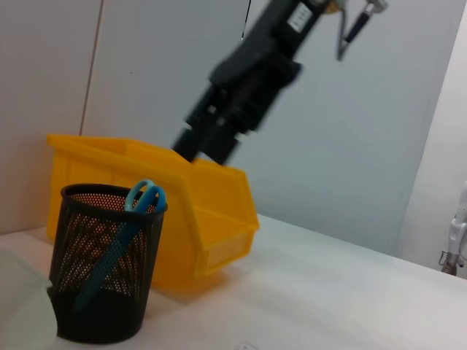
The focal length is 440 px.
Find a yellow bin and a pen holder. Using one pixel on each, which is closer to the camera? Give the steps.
Yellow bin: pixel (211, 225), depth: about 54.7 cm
Pen holder: pixel (93, 216), depth: about 31.9 cm
Comparison: 31.9 < 54.7
Answer: pen holder
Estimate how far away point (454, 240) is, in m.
2.197
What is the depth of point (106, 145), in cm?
56.9
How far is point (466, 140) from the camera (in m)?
2.256
